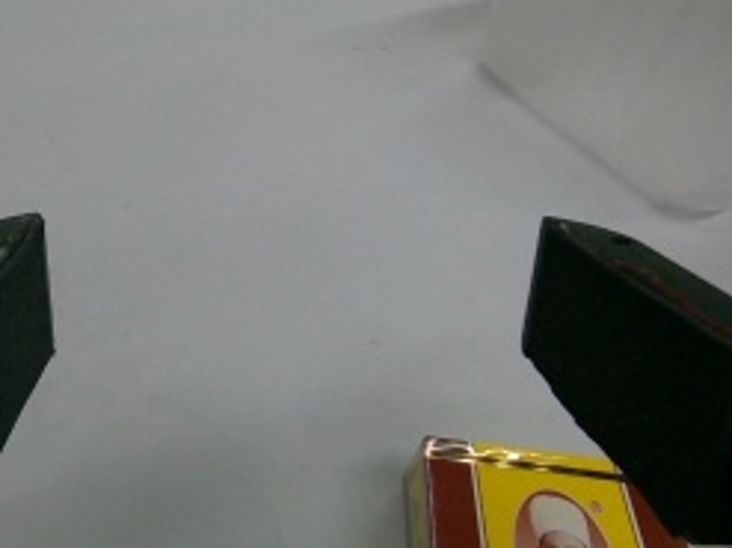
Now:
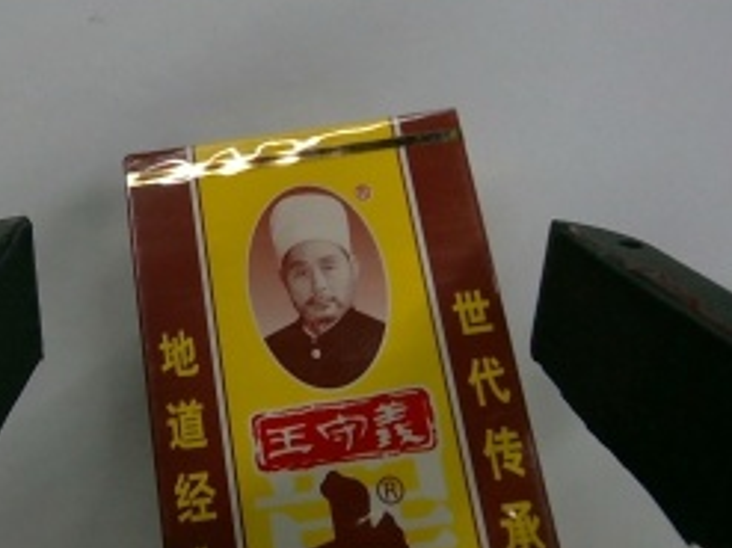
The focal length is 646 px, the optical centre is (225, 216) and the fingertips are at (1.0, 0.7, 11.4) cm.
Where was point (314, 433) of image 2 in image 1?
out of view
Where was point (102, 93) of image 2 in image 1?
[374, 391]
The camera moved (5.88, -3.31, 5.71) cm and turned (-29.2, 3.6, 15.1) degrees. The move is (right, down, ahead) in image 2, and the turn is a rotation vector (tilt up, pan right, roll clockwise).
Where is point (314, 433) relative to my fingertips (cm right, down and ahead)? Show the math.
Match in image 1: out of view, so can't triangulate
Depth: about 9.8 cm
Right of the camera = (x - centre x) * depth / focal length = (314 - 225) * 9.8 / 646 = 1.4 cm
Down from the camera = (y - centre y) * depth / focal length = (433 - 216) * 9.8 / 646 = 3.3 cm
From the fingertips = (right, down, depth) - fingertips = (1.4, 3.3, 9.8) - (1.0, 0.7, 11.4) = (0.4, 2.6, -1.6) cm
Would closing now pinch that exact spot? no
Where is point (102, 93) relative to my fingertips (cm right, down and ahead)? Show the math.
Match in image 1: (374, 391)
Lens distortion: small
With the camera's turn undone = (374, 391) rotated by (29.2, -3.6, -15.1) degrees = (329, 18)
Disparity in x = 329 - 102 = 227 px
Pixels from centre = 329 - 225 = 104 px
Depth = (focal length * move right - pixels from centre * move ahead) / disparity = (646 * 5.88 - 104 * 5.71) / 227 = (3798.48 - 593.84) / 227 = 3204.64 / 227 = 14.1 cm
Right of the camera = (x - centre x) * depth / focal length = (102 - 225) * 14.1 / 646 = -2.7 cm
Down from the camera = (y - centre y) * depth / focal length = (93 - 216) * 14.1 / 646 = -2.7 cm
From the fingertips = (right, down, depth) - fingertips = (-2.7, -2.7, 14.1) - (1.0, 0.7, 11.4) = (-3.7, -3.4, 2.7) cm
Would closing now pinch that exact spot? no
